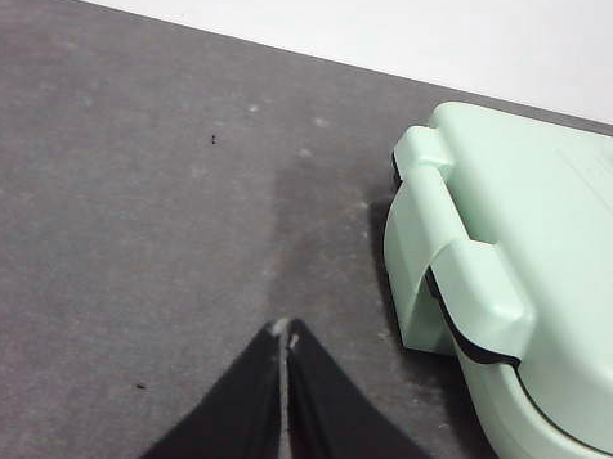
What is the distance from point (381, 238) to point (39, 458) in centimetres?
24.9

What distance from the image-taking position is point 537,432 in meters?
0.222

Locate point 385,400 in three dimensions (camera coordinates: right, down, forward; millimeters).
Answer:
(38, 81, 285)

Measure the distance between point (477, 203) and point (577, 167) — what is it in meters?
0.092

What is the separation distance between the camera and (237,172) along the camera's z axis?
42.5 cm

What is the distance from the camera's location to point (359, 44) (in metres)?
0.701

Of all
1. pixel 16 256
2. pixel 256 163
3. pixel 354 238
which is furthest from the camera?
pixel 256 163

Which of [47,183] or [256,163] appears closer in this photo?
[47,183]

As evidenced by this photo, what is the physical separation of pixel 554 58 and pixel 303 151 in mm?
414

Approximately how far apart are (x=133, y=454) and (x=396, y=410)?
0.396 ft

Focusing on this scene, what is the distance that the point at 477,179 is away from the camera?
1.032 feet

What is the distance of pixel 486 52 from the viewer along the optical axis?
28.03 inches

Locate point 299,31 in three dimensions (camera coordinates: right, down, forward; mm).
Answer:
(-8, -237, 689)

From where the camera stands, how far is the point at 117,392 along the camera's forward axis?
9.84 inches

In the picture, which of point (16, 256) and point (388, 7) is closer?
point (16, 256)

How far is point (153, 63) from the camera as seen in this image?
552mm

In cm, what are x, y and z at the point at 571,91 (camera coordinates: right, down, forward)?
(33.3, -17.4, 74.6)

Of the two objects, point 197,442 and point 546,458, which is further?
point 546,458

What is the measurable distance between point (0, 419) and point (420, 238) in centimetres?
20.2

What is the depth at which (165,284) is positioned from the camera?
12.21 inches

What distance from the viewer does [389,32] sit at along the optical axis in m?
0.694

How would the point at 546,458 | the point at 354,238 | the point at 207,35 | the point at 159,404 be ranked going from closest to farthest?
the point at 546,458, the point at 159,404, the point at 354,238, the point at 207,35

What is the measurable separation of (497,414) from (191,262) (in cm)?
17.5
